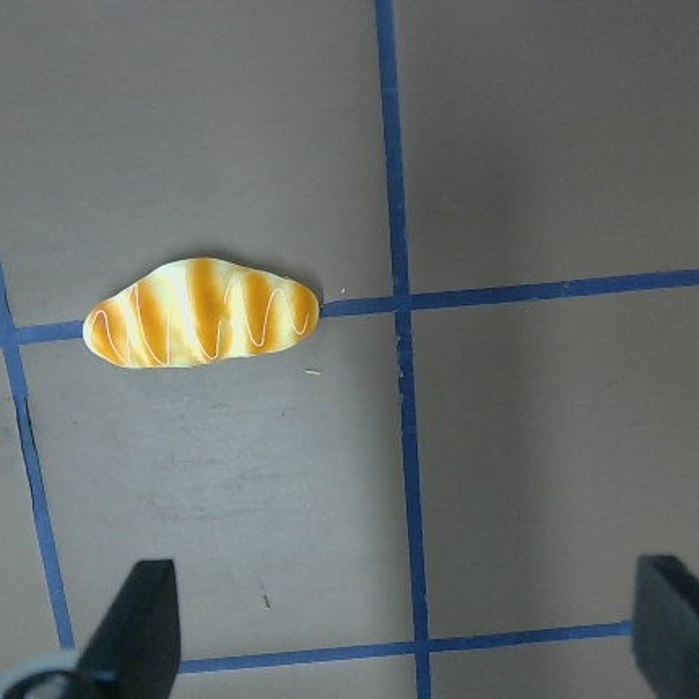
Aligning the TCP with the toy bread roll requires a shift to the left.
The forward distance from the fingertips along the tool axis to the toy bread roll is 277 millimeters.
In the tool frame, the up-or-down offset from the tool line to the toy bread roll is 23 millimeters up.
